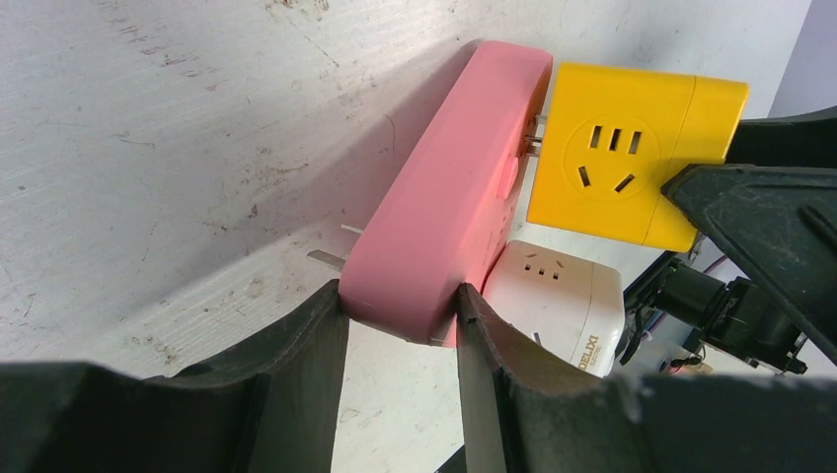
Suppose the robot is aiming for the yellow cube socket but is positioned above the pink socket block @ (431, 241) by mistake. To fix this, should it move left or right?
(1) right
(2) left
=> 1
Is there more horizontal room between the yellow cube socket and the right edge of the photo than between it and the left edge?
(1) yes
(2) no
=> 2
